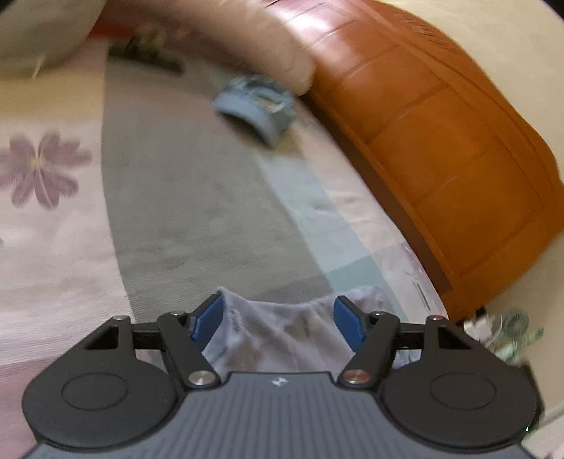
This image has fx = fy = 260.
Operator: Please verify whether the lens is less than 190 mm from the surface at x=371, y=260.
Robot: no
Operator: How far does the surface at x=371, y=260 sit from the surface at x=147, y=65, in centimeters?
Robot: approx. 54.4 cm
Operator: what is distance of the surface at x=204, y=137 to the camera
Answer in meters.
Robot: approx. 0.336 m
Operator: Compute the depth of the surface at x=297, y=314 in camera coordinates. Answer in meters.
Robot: approx. 0.241 m
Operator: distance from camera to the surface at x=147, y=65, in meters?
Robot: approx. 0.348 m
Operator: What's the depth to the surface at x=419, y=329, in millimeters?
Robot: approx. 82 mm
